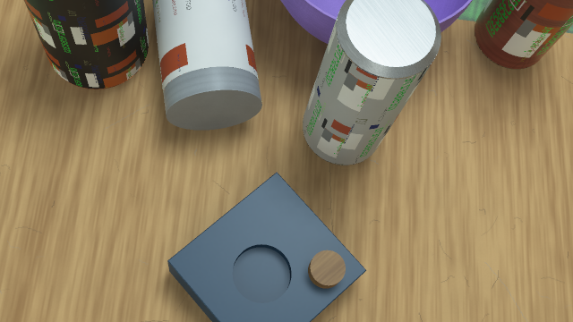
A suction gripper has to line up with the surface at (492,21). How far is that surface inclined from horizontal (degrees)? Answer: 90 deg.
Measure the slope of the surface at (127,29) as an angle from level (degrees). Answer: 90 deg.
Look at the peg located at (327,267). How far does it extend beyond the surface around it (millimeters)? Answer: 9 millimetres.
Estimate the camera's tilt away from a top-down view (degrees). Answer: 21 deg.
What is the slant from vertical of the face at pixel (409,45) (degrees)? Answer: 90 deg.
